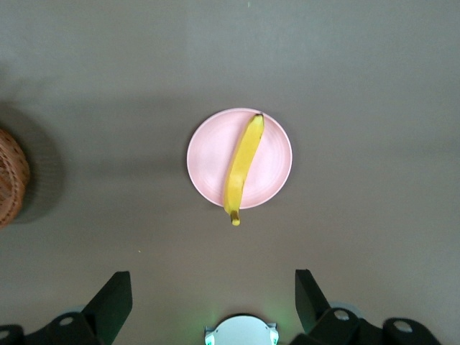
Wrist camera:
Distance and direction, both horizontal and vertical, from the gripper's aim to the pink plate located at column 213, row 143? 0.021 m to the left, then 0.074 m up
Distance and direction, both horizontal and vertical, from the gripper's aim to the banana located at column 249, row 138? 0.046 m to the right, then 0.083 m up
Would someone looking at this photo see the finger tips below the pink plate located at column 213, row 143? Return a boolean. true
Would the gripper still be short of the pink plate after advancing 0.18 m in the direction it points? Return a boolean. true
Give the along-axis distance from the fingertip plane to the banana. 0.340 m
